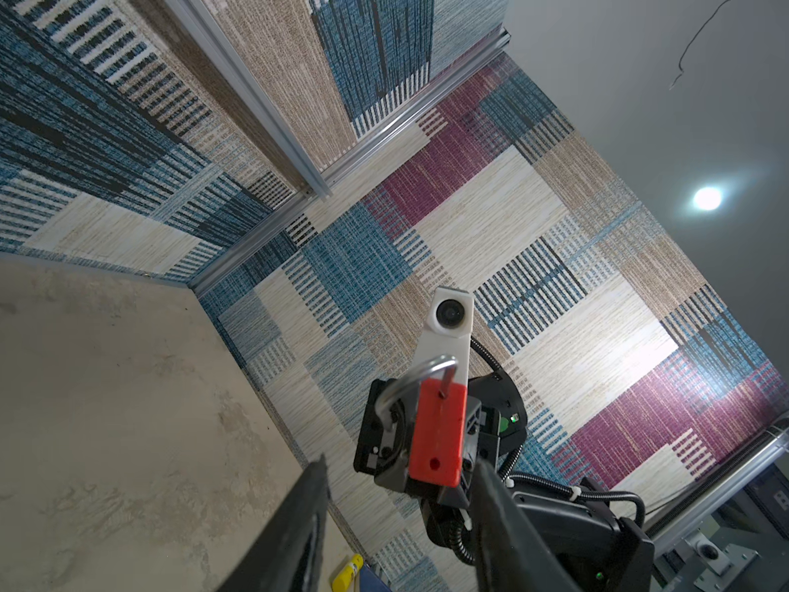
| depth reading for the padlock located at <438, 434> | 6 in. |
